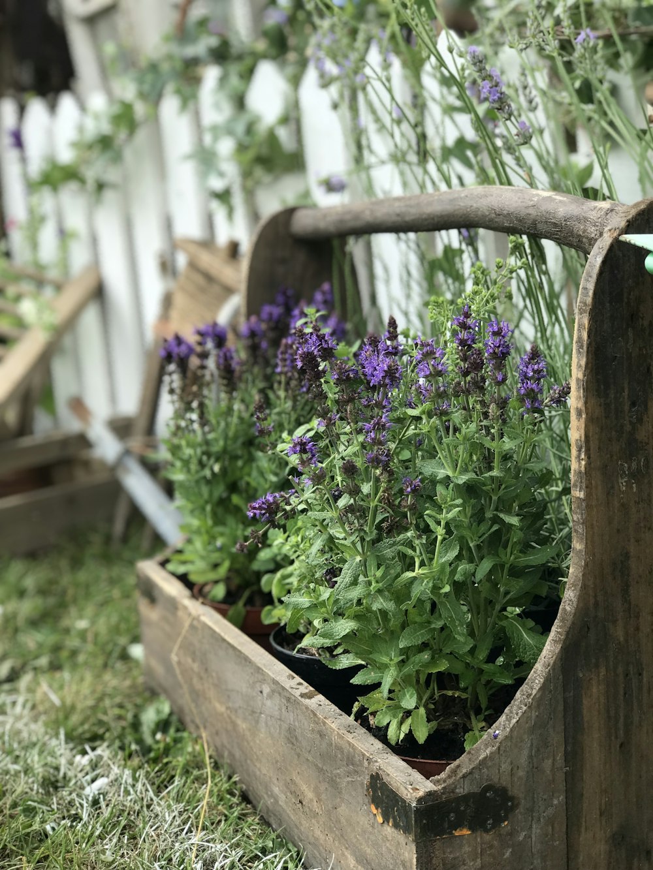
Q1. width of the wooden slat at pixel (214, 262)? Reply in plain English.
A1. The wooden slat at pixel (214, 262) has a width of 0.05 m.

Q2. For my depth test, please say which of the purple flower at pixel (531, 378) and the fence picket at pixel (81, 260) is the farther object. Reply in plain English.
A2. Of the purple flower at pixel (531, 378) and the fence picket at pixel (81, 260), the one with the larger depth is the fence picket.

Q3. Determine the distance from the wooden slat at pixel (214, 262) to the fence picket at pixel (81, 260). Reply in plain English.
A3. The 3D distance between the wooden slat at pixel (214, 262) and the fence picket at pixel (81, 260) comes to 0.74 m.

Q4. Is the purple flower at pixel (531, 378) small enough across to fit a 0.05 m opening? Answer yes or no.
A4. Yes

